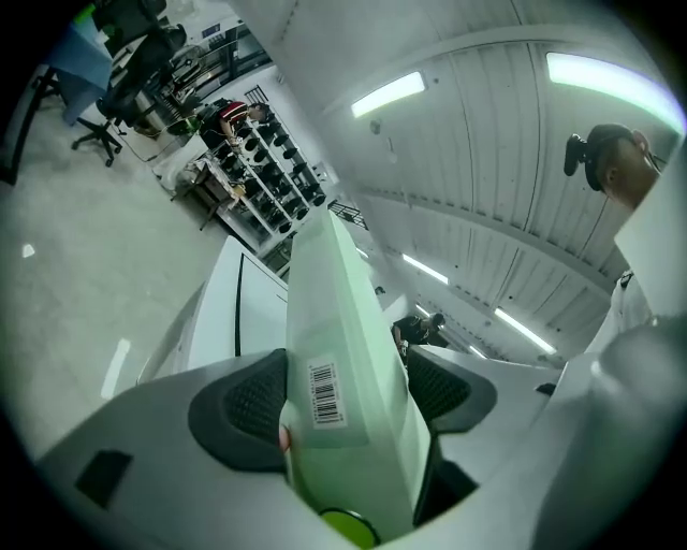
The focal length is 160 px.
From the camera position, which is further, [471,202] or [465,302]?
[465,302]

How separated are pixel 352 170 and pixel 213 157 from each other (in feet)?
9.24

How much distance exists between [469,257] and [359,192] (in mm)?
2767

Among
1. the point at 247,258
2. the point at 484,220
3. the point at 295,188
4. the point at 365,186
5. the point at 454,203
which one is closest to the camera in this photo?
the point at 247,258

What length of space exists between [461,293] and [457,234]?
157.0 centimetres

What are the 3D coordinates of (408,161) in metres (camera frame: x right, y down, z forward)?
(0.959, -1.667, 2.104)

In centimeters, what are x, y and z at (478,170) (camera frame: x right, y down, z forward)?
(150.2, -114.2, 134.8)

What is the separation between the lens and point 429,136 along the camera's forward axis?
59.91 inches

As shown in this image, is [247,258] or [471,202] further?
[471,202]

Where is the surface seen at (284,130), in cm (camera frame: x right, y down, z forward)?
(-95.6, -222.4, 199.6)

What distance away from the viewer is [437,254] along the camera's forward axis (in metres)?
3.15

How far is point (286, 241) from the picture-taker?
11.205 feet

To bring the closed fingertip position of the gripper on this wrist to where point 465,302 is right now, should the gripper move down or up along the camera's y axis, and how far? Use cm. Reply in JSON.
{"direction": "down", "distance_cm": 63.3}

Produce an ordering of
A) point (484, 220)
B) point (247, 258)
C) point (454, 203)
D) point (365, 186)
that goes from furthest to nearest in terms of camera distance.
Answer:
1. point (365, 186)
2. point (454, 203)
3. point (484, 220)
4. point (247, 258)

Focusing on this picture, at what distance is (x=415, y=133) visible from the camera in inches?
64.23

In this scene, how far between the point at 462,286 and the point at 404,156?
284.3 cm

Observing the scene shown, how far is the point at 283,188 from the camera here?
246.0 centimetres

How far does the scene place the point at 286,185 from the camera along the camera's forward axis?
2.48 metres

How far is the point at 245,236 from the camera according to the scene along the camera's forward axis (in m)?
2.60

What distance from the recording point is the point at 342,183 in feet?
11.52

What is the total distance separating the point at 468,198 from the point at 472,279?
169.4 centimetres

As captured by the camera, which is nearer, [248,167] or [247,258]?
[247,258]

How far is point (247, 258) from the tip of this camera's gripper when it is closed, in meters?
0.36

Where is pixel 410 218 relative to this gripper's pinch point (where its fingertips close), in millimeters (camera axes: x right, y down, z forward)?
(1334, -1134, 3012)

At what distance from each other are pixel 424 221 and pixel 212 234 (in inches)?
138.14

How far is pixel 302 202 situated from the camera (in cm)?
279.1

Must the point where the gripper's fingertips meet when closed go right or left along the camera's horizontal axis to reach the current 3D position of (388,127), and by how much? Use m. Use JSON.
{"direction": "right", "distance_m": 0.613}
